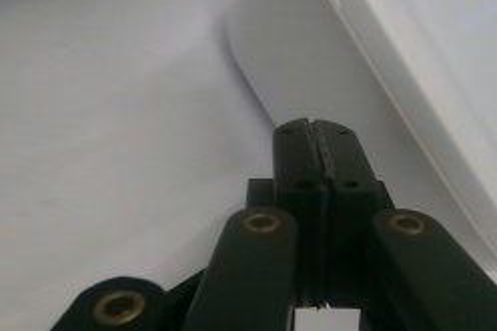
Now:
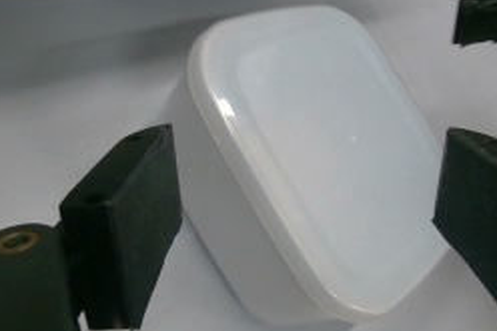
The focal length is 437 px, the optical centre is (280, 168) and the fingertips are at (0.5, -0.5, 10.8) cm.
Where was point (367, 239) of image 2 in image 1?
out of view
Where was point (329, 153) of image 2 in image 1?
[495, 32]
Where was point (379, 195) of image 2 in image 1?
out of view
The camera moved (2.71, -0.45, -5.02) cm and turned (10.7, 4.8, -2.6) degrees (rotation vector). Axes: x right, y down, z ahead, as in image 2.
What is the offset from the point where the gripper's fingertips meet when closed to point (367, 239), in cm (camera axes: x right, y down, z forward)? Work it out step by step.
In image 1: out of view, so can't triangulate
Depth by eye ≈ 16.0 cm
Right of the camera = (x − centre x) × depth ÷ focal length = (367 − 280) × 16.0 ÷ 437 = 3.2 cm
Down from the camera = (y − centre y) × depth ÷ focal length = (239 − 168) × 16.0 ÷ 437 = 2.6 cm
Offset = (right, down, depth) − fingertips = (3.2, 2.6, 16.0) − (0.5, -0.5, 10.8) = (2.7, 3.1, 5.2) cm
Between the fingers? no
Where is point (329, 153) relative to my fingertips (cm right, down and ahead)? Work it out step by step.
In image 1: (495, 32)
Lens distortion: small
Corrected for the turn = (495, 32) rotated by (-10.7, -4.8, 2.6) degrees = (448, 129)
Shift in x = 448 − 329 = 119 px
Pixels from centre = 448 − 280 = 168 px
Depth = (focal length × move right − pixels from centre × move ahead) ÷ shift = (437 × 2.71 − 168 × (-5.02)) ÷ 119 = (1184.27 − (-843.36)) ÷ 119 = 2027.63 ÷ 119 = 17.0 cm
Right of the camera = (x − centre x) × depth ÷ focal length = (329 − 280) × 17.0 ÷ 437 = 1.9 cm
Down from the camera = (y − centre y) × depth ÷ focal length = (153 − 168) × 17.0 ÷ 437 = -0.6 cm
Offset = (right, down, depth) − fingertips = (1.9, -0.6, 17.0) − (0.5, -0.5, 10.8) = (1.4, -0.1, 6.2) cm
Between the fingers? no
